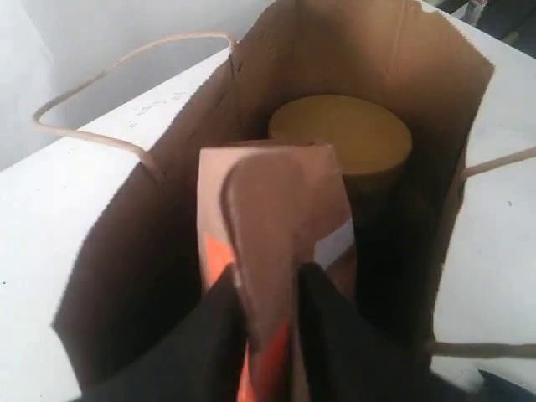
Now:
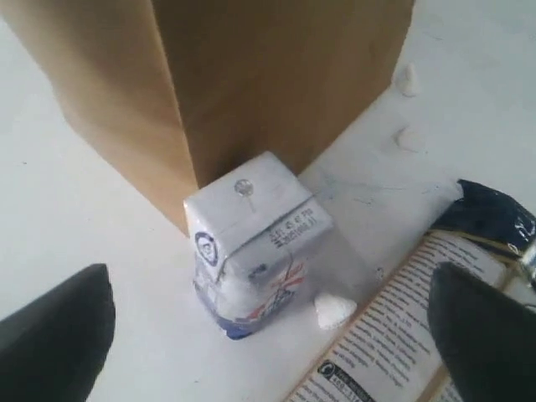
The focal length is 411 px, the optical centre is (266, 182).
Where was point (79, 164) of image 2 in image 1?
out of view
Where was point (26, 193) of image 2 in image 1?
out of view
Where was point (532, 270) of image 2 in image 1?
out of view
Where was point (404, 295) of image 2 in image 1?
out of view
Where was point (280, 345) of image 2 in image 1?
out of view
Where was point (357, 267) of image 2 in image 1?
out of view
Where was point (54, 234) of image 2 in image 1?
out of view
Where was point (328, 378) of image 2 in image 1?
out of view
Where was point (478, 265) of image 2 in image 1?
out of view
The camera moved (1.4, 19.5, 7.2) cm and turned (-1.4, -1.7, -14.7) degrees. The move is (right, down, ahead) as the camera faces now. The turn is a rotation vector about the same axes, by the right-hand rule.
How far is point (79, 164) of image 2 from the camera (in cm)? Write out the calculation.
In image 1: out of view, so can't triangulate
Depth by eye ≈ 28.5 cm
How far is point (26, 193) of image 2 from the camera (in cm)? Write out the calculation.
In image 1: out of view, so can't triangulate
Depth by eye ≈ 26.8 cm
